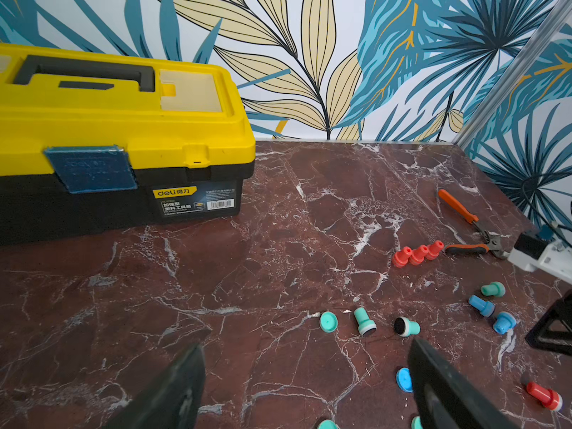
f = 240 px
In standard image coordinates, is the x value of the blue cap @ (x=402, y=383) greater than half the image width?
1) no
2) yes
2
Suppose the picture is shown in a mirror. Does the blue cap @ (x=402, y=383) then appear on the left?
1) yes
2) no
1
